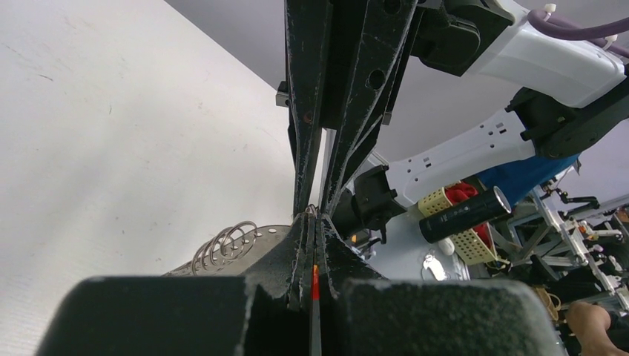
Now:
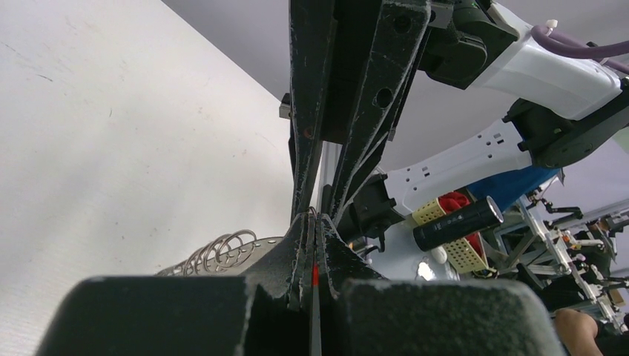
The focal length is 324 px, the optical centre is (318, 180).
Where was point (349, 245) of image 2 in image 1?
[352, 240]
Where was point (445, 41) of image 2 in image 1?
[435, 24]
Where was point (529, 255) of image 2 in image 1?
[544, 246]
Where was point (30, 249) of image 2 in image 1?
[33, 244]
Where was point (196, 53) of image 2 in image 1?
[196, 49]
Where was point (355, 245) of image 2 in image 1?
[359, 238]
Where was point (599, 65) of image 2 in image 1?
[602, 50]
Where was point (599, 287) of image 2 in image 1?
[618, 278]
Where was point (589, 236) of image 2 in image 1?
[606, 227]
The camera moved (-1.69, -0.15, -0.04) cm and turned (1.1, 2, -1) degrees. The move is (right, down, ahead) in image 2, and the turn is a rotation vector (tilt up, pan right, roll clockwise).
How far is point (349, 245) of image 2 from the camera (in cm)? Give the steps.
Match in image 1: (352, 240)
Lens distortion: small
With the camera's turn undone = (352, 240) rotated by (-1.1, -2, 1) degrees = (340, 247)
Parallax in x = 340 − 349 = -9 px, too small to triangulate
Depth by eye ≈ 62.2 cm
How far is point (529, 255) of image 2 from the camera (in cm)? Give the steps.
Match in image 1: (544, 246)
Lens distortion: small
With the camera's turn undone = (544, 246) rotated by (-1.1, -2, 1) degrees = (527, 255)
Parallax in x = 527 − 529 = -2 px, too small to triangulate
Depth by eye ≈ 314.4 cm
